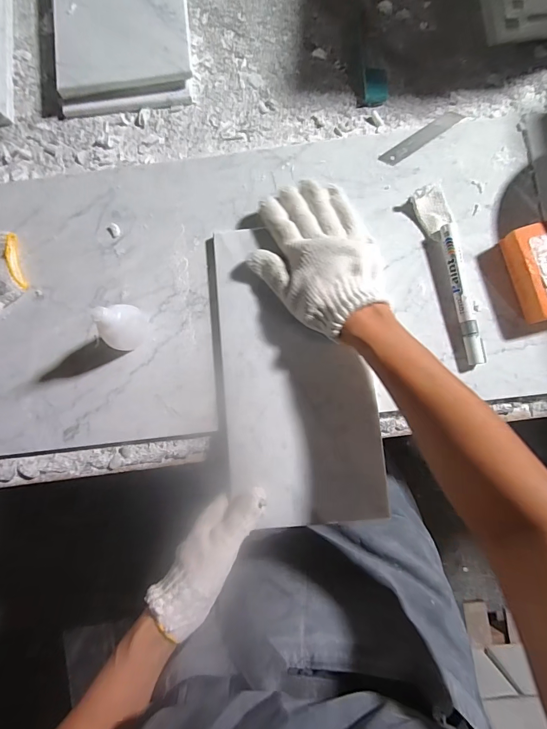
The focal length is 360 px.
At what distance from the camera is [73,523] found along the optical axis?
1254mm

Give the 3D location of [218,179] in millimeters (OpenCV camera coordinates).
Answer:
(-62, -206, 407)

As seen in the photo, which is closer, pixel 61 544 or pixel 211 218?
pixel 211 218

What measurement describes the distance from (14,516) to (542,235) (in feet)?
4.89

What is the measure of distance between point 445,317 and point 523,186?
0.17 meters

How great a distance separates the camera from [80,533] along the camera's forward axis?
4.147 ft

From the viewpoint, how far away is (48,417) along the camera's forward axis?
1.263 feet

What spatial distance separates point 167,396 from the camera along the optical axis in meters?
0.38

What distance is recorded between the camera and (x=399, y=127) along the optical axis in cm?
41.9

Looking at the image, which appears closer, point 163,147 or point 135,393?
point 135,393

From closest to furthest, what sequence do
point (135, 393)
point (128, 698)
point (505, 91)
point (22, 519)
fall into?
1. point (128, 698)
2. point (135, 393)
3. point (505, 91)
4. point (22, 519)

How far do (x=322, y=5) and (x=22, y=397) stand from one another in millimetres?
574

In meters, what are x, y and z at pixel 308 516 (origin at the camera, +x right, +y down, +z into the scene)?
(0.033, 0.145, 0.348)

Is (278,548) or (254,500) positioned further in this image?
(278,548)

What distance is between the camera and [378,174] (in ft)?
1.32

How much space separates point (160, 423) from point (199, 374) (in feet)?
0.21

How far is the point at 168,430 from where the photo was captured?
376mm

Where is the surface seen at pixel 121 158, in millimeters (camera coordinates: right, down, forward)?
(-177, -241, 426)

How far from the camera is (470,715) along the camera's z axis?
0.28 meters

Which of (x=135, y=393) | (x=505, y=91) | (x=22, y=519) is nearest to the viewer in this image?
(x=135, y=393)

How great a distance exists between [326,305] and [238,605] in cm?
27.9

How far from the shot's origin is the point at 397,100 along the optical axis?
42.1 centimetres

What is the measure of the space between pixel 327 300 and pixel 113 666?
35.0 centimetres
